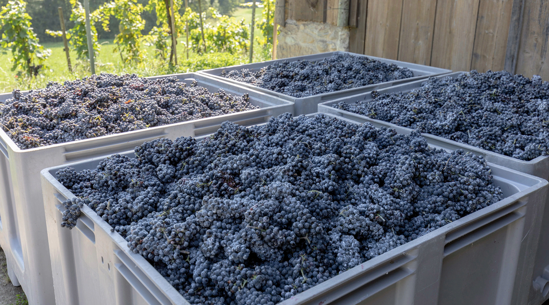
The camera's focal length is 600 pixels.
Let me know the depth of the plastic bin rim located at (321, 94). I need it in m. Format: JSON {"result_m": 3.54}
